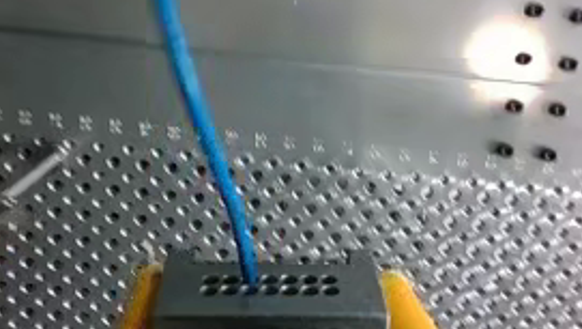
1. Quick one: point 5,218 or point 282,164, which is farther out from the camera?
Point 282,164
2. distance from camera to point 20,308?
About 0.467 m
3. I want to know how far point 69,177 is from point 471,183.
About 0.281 m
4. Say the depth of point 381,244.
About 0.469 m
5. I want to know how far point 24,226 is from the camera.
About 0.452 m
